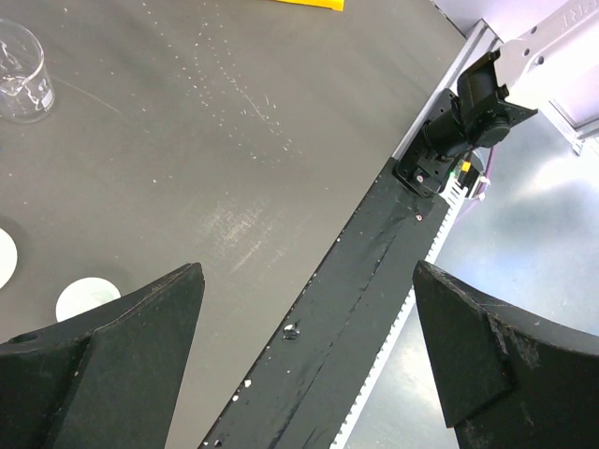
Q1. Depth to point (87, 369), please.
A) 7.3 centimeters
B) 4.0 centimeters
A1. A

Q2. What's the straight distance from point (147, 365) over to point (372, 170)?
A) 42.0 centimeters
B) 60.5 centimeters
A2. A

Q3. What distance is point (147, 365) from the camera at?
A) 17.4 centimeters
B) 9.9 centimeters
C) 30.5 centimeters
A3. B

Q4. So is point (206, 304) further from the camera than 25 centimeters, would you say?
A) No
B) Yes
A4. B

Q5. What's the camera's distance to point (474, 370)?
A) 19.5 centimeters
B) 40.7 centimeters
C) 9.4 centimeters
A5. C

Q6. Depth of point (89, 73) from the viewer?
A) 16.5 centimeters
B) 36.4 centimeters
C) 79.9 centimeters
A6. B

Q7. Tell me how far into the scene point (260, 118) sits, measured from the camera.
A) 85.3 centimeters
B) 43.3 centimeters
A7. B

